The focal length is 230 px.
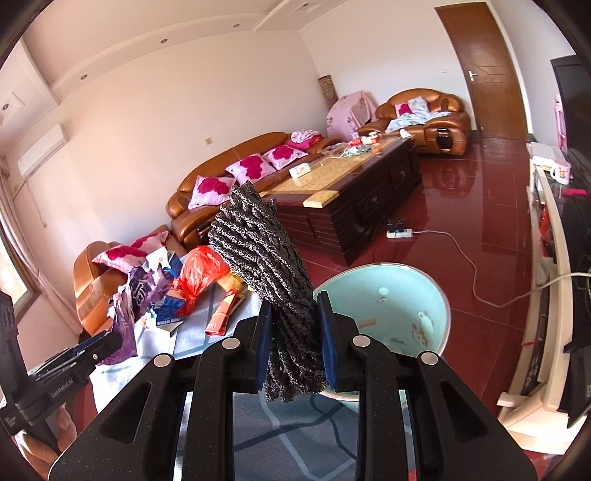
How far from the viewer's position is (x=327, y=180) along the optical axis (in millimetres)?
1356

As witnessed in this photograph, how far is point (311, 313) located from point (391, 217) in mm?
1605

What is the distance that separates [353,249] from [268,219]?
1.262 metres

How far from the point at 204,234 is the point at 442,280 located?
1903mm

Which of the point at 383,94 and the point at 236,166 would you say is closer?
the point at 236,166

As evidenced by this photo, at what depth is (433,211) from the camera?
4.551 feet

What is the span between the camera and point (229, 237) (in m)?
0.126

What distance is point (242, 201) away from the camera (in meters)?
0.124

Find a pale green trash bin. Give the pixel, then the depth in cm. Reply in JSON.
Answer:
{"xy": [436, 296], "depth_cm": 25.8}

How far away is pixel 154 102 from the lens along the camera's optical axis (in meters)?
2.199

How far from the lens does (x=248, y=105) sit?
297.3 centimetres

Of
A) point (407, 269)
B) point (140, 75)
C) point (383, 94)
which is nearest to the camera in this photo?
point (407, 269)

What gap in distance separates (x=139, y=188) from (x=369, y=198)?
2.619 meters

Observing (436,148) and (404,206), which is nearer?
(404,206)

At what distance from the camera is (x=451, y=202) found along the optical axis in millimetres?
1381

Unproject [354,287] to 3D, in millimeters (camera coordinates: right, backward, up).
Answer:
(105, -373, -75)

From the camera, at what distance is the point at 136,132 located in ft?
7.067

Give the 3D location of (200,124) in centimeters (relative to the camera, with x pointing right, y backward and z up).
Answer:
(-125.3, -264.7, 162.3)
